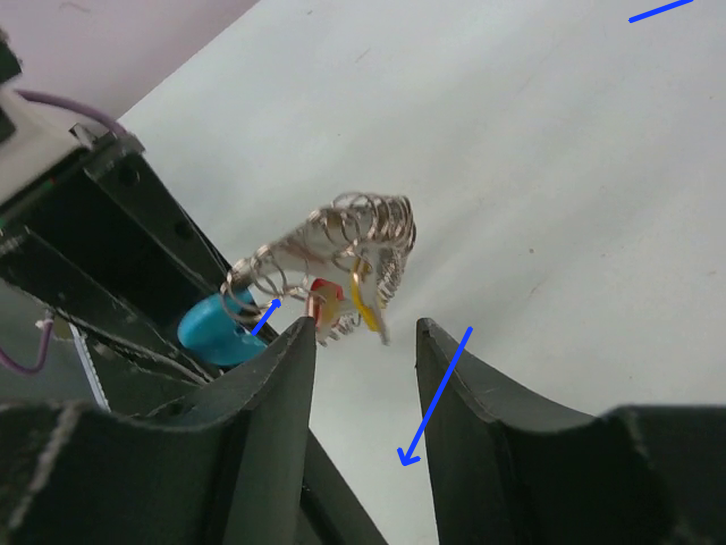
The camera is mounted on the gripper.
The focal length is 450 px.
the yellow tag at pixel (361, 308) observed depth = 19 centimetres
